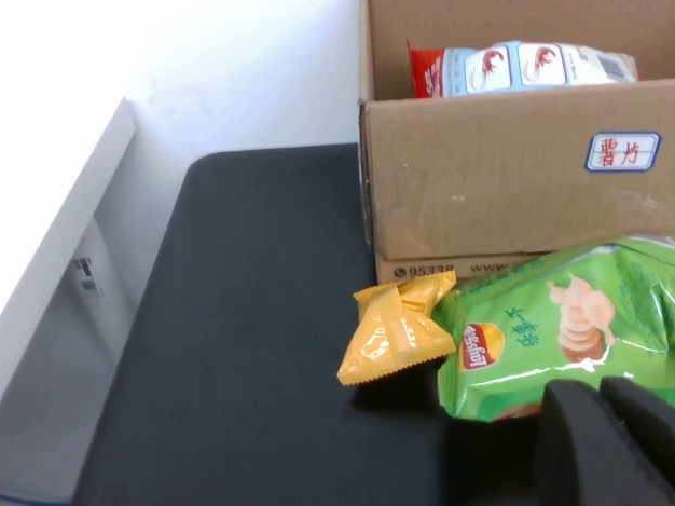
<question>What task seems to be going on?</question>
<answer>The gripper seems to be sorting snack packets into a labelled cardboard box.</answer>
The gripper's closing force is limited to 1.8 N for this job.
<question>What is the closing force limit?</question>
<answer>1.8 N</answer>
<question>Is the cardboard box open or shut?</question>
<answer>The cardboard box is open at the top.</answer>
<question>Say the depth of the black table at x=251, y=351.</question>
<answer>about 16.5 in</answer>
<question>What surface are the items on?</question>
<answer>They are on a flat black surface next to a white wall.</answer>
